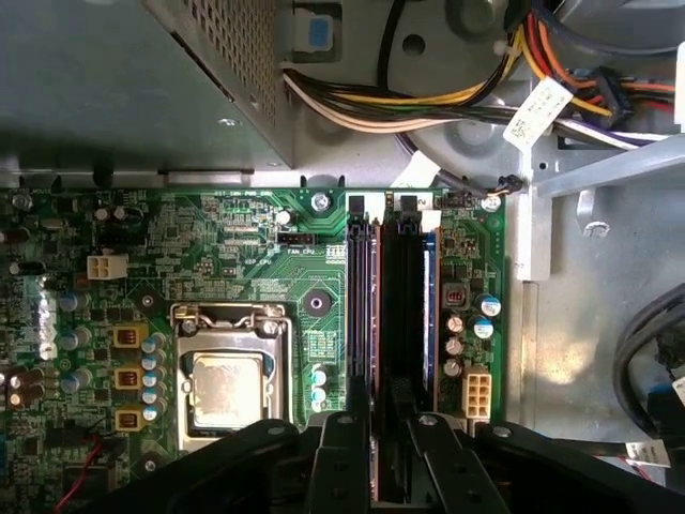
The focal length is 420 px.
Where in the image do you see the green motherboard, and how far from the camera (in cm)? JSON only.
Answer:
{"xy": [214, 246], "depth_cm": 18.4}

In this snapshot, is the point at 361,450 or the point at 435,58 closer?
the point at 361,450

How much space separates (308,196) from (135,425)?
0.127 m

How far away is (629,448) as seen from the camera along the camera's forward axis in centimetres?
16.5

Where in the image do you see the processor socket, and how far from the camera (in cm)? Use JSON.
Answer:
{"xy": [225, 392], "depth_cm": 18.2}

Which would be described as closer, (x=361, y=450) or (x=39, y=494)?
(x=361, y=450)

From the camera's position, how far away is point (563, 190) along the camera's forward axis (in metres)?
0.162

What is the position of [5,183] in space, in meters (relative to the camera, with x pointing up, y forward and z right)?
(0.035, 0.189, -0.152)

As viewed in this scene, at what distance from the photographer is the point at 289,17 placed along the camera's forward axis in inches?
7.14

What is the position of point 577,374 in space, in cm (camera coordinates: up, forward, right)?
(-5.3, 19.8, 11.1)

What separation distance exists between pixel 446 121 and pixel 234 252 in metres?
0.108

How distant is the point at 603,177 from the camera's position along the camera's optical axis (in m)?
0.132

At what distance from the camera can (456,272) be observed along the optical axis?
179 mm

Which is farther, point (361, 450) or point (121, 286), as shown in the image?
point (121, 286)

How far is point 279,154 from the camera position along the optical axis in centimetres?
16.0

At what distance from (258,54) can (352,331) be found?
99 millimetres

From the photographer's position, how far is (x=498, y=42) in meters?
0.159

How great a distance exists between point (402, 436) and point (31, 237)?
0.590ft

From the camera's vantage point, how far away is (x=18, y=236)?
0.608 feet
